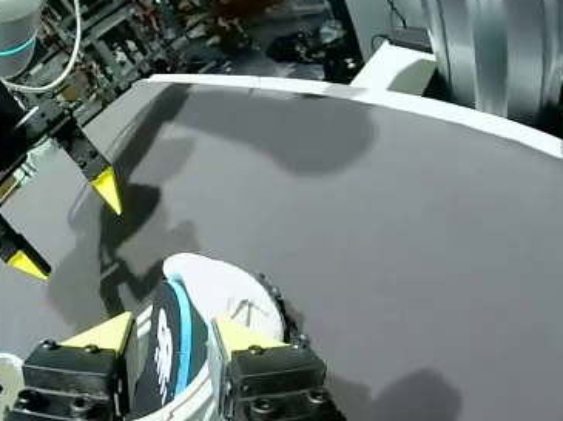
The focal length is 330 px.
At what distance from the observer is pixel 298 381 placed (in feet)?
0.250

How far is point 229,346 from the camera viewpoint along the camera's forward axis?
8.7 centimetres

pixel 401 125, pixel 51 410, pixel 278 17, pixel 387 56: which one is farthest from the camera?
pixel 278 17

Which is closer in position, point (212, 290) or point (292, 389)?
point (292, 389)

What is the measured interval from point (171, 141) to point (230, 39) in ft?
8.858

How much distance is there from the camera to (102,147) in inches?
24.20

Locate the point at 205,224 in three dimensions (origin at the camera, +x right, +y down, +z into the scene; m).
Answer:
(-0.084, 0.016, 0.358)

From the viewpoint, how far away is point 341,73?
1758 mm

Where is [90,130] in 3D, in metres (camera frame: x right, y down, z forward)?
(-0.492, -0.214, 0.732)

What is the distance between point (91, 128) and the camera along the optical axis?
2.410ft

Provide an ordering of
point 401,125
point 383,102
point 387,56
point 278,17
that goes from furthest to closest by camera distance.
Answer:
point 278,17
point 387,56
point 383,102
point 401,125

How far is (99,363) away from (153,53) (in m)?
2.599

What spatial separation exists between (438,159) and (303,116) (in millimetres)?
197

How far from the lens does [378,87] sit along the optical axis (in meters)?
0.802

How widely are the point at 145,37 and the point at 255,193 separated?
230.5 cm

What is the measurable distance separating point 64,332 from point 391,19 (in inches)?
46.88

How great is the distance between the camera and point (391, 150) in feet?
1.116

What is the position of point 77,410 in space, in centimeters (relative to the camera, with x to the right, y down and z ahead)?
(-4.5, 5.1, 5.7)

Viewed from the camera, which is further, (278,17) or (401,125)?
(278,17)

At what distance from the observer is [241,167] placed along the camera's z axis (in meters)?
0.404

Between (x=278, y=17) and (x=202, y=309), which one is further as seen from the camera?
(x=278, y=17)

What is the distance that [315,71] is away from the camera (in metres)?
2.000

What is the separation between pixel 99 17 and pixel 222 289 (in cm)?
233.2
